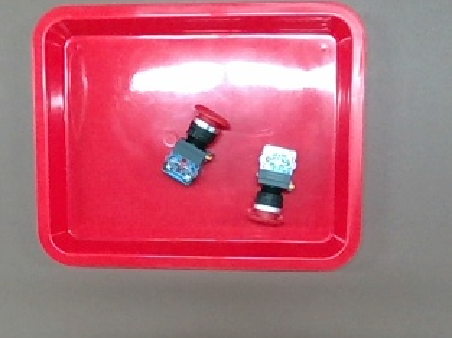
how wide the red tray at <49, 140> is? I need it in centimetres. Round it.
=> About 33 cm.
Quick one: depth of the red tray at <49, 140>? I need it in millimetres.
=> About 577 mm.
